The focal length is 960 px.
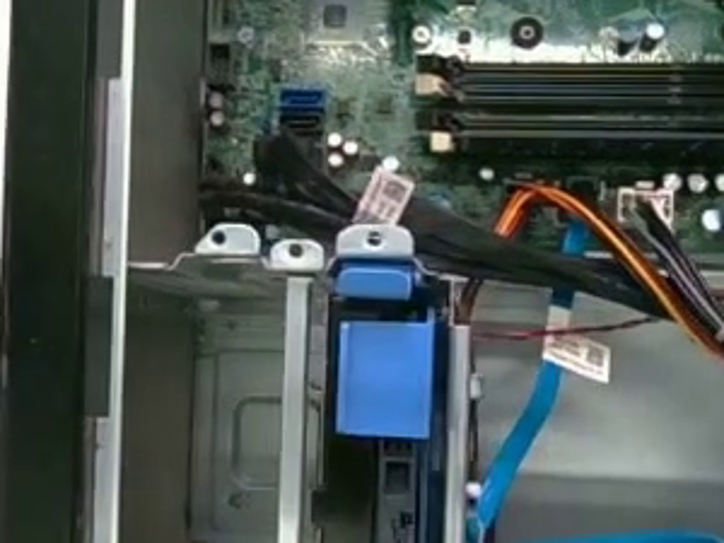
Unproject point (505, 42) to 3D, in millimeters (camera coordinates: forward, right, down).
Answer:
(368, 53, -85)

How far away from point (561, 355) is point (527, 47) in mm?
124

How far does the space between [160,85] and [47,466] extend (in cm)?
14.4

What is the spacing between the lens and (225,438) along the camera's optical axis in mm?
376

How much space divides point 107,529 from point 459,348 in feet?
0.302

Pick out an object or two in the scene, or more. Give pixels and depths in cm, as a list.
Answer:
- disk [394,529]: 22.3 cm
- blue latch [384,372]: 21.9 cm

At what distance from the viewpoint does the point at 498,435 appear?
37.0 centimetres

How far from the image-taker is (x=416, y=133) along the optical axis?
0.367m

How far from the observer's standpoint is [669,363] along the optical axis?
0.371 metres

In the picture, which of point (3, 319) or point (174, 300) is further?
point (174, 300)

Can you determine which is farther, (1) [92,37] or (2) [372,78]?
(2) [372,78]

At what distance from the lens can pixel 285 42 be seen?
0.374 meters

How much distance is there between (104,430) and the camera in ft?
0.698

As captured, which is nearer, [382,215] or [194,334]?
[382,215]

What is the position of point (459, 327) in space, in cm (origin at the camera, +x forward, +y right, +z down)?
(23.0, 2.3, 1.4)

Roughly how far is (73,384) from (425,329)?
8.0 centimetres

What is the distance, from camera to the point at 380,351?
22.0cm

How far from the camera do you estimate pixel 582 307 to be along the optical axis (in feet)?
1.043
